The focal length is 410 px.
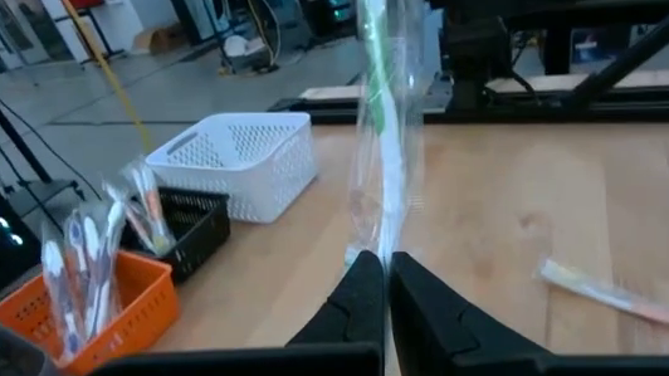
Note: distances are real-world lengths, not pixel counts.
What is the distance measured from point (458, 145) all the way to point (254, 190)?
0.283 metres

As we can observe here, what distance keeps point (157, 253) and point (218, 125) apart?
256 millimetres

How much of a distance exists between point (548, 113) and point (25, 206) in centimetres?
302.7

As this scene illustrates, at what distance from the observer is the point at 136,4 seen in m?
5.624

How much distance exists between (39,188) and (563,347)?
10.843 feet

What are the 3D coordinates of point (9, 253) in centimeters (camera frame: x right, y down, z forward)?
(-171.3, 34.6, 217.5)

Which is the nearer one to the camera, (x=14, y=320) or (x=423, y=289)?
(x=423, y=289)

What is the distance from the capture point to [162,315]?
1.255 feet

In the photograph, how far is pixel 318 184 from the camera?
0.556 m

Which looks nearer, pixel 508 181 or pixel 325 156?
pixel 508 181

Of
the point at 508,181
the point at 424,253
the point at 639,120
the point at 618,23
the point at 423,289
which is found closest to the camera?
the point at 423,289

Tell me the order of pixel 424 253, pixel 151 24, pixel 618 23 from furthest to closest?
pixel 151 24
pixel 618 23
pixel 424 253

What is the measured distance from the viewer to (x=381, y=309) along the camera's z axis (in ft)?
0.237

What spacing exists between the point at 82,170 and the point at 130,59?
12.245ft

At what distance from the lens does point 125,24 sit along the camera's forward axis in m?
5.871

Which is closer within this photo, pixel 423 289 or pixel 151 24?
pixel 423 289

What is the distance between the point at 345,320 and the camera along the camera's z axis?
0.223 feet

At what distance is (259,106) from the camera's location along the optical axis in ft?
11.561

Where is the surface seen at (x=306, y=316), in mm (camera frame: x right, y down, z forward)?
(-25, 116, 365)

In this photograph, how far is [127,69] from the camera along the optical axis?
5.837 metres

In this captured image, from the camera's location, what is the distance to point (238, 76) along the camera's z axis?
14.723ft

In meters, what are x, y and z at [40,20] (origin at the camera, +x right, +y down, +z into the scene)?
(-3.812, -2.170, 5.401)

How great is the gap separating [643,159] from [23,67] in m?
6.904
